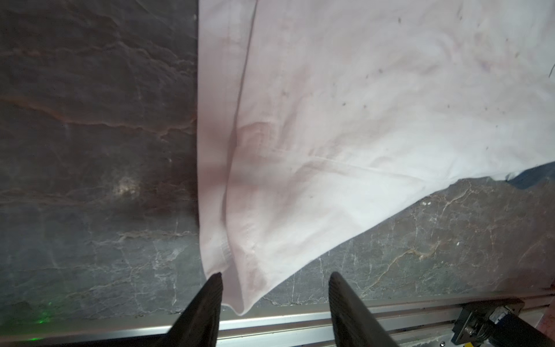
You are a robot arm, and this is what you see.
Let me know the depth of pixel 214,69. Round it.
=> About 0.11 m.
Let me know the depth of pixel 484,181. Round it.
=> About 0.23 m.
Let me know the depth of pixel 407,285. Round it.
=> About 0.24 m.
